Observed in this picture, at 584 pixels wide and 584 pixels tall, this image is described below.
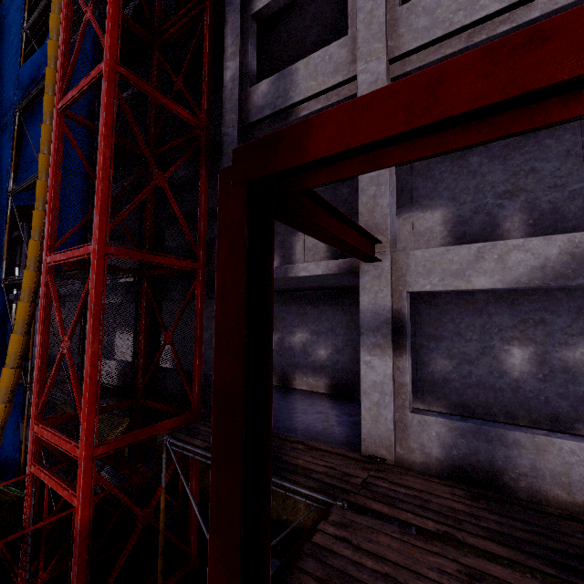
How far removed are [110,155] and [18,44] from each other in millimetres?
15037

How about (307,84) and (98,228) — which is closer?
(98,228)

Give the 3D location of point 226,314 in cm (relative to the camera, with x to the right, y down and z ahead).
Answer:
(-53, 18, 235)

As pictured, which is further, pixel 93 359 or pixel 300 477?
pixel 93 359

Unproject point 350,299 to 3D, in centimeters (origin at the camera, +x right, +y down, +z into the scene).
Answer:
(207, 27, 1026)

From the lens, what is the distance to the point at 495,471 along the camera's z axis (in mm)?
4559

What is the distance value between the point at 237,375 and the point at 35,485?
8.19 meters

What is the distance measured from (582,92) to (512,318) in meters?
7.78

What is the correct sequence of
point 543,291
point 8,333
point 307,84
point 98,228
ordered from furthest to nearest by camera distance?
point 8,333
point 543,291
point 307,84
point 98,228

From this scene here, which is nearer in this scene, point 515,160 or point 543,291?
point 543,291

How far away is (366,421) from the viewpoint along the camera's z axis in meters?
5.55

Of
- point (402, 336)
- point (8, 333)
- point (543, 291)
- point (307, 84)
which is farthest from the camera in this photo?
point (8, 333)

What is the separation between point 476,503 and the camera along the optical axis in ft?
13.0

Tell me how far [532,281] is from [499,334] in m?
4.14

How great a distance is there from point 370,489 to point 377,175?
214 inches

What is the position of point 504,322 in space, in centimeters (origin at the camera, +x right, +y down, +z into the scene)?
(572, 82, 787)

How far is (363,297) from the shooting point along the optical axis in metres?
5.75

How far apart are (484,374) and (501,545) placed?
562 centimetres

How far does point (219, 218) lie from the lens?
8.13 feet

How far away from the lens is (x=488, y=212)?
8242 millimetres

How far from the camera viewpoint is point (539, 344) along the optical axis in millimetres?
7445

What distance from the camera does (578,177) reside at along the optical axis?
7.28 meters

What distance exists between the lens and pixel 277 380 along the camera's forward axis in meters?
11.7
